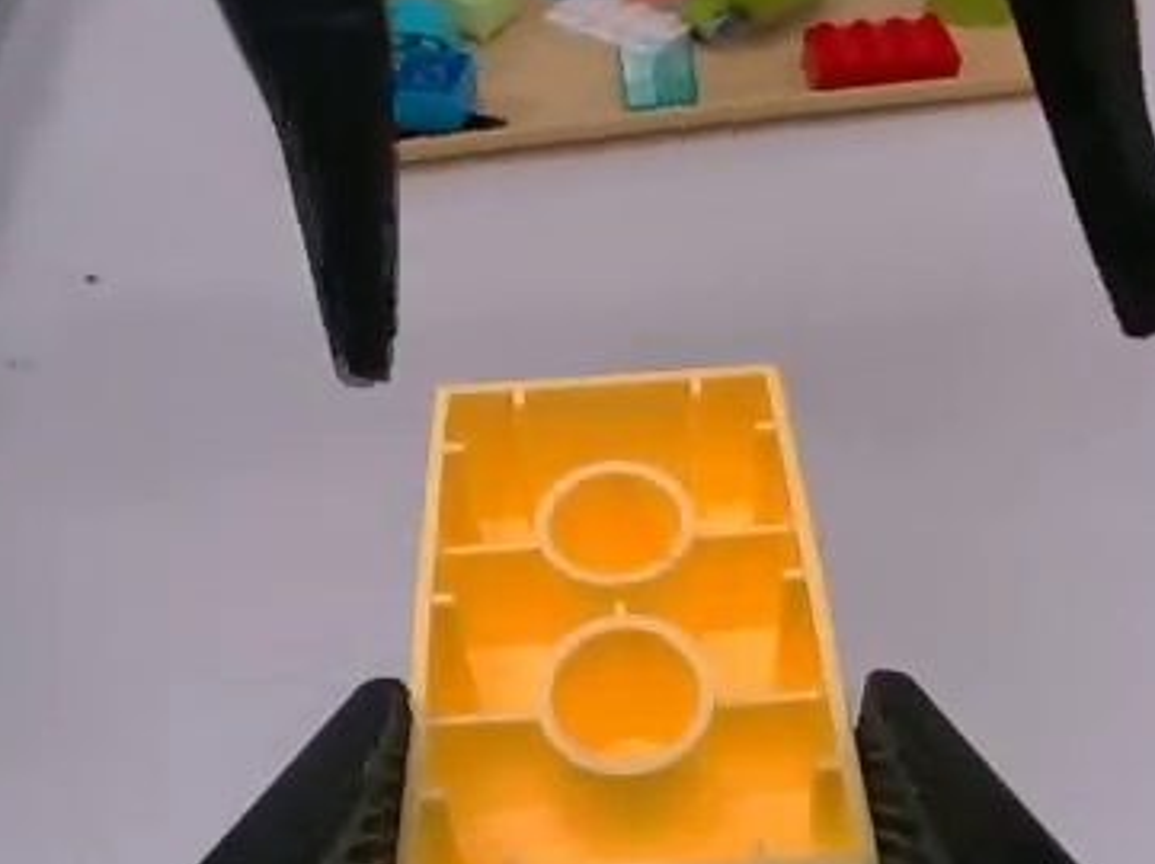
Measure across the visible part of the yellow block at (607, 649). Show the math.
True size ≈ 3.1 cm
Endpoints: (412, 663), (830, 633)
Size in pixels = √((830 - 412)² + (663 - 633)²) = 419 px
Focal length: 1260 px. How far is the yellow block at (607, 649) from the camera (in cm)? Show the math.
Depth = focal length × true size / size in pixels = 1260 × 3.1 / 419 = 9.3 cm
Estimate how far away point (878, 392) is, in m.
0.439
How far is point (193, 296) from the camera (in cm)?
48.8
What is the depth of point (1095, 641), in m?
0.367
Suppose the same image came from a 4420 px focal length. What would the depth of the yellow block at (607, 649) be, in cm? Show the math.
Depth = focal length × true size / size in pixels = 4420 × 3.1 / 419 = 32.7 cm
